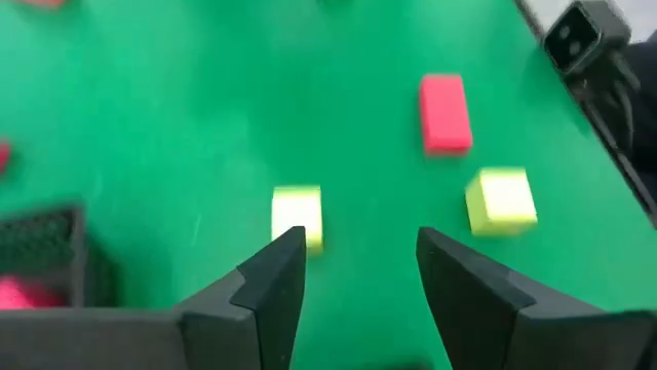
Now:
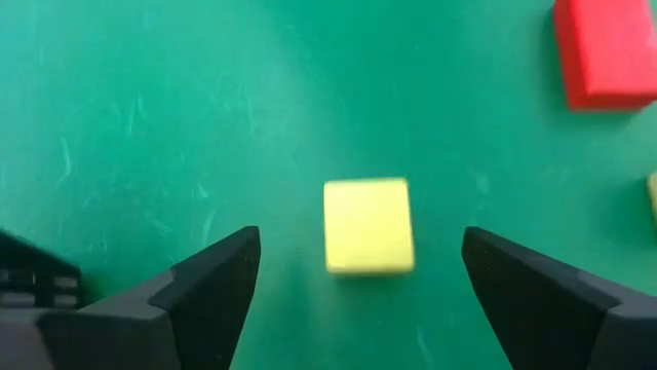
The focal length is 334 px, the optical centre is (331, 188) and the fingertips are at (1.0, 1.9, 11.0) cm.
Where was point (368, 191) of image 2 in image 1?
[296, 196]
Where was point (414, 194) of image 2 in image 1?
[327, 201]
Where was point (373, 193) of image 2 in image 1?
[299, 198]
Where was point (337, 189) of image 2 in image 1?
[279, 194]
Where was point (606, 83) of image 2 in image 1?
[439, 136]
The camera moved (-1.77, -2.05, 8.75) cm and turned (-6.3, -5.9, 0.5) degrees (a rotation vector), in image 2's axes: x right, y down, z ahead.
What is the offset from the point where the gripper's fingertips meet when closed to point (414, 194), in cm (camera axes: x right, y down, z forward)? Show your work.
Same point in image 1: (327, 201)
Lens distortion: small
Corrected for the turn = (327, 201) rotated by (6.3, 5.9, -0.5) degrees = (361, 164)
Disparity in x = 361 - 414 = -53 px
Pixels from centre = 361 - 331 = 30 px
Depth = (focal length * move right - pixels from centre * move ahead) / disparity = (334 * (-1.77) - 30 * 8.75) / (-53) = (-591.18 - 262.5) / (-53) = -853.68 / (-53) = 16.1 cm
Right of the camera = (x - centre x) * depth / focal length = (414 - 331) * 16.1 / 334 = 4.0 cm
Down from the camera = (y - centre y) * depth / focal length = (194 - 188) * 16.1 / 334 = 0.3 cm
From the fingertips = (right, down, depth) - fingertips = (4.0, 0.3, 16.1) - (1.0, 1.9, 11.0) = (3.0, -1.6, 5.1) cm
Between the fingers? no
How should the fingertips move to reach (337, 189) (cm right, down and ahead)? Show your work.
Same point in image 1: (279, 194)
Lens distortion: small
Corrected for the turn = (279, 194) rotated by (6.3, 5.9, -0.5) degrees = (314, 158)
Disparity in y = 158 - 189 = -31 px
Pixels from centre = 158 - 188 = -30 px
Depth = (focal length * move down - pixels from centre * move ahead) / disparity = (334 * (-2.05) - (-30) * 8.75) / (-31) = (-684.7 - (-262.5)) / (-31) = -422.2 / (-31) = 13.6 cm
Right of the camera = (x - centre x) * depth / focal length = (337 - 331) * 13.6 / 334 = 0.2 cm
Down from the camera = (y - centre y) * depth / focal length = (189 - 188) * 13.6 / 334 = 0.0 cm
From the fingertips = (right, down, depth) - fingertips = (0.2, 0.0, 13.6) - (1.0, 1.9, 11.0) = (-0.8, -1.9, 2.6) cm
Between the fingers? no
